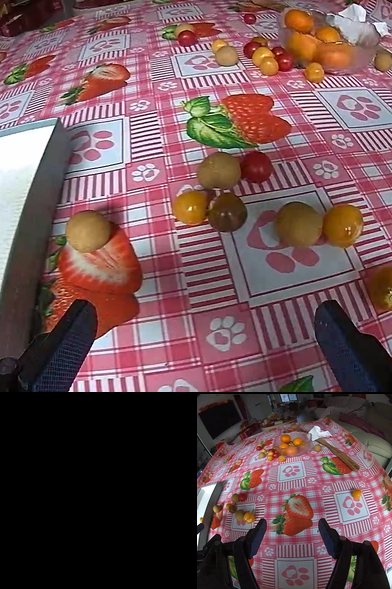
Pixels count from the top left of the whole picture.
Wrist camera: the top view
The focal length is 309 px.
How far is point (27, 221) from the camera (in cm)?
15.7
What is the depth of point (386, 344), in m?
0.14
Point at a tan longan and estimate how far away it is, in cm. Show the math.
Location: (89, 231)
Endpoints: (75, 250), (100, 212)
Apparent size = sqrt((100 - 75)^2 + (250 - 212)^2) = 45 px
True size ≈ 2.6 cm
Distance = focal length * true size / apparent size = 309 * 2.6 / 45 = 17.9 cm
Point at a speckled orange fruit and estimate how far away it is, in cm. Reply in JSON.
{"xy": [387, 288], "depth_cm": 13.9}
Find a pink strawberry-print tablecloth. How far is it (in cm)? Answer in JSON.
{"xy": [302, 117], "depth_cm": 24.9}
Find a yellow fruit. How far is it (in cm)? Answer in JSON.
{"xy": [343, 225], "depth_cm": 16.0}
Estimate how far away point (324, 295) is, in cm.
15.6
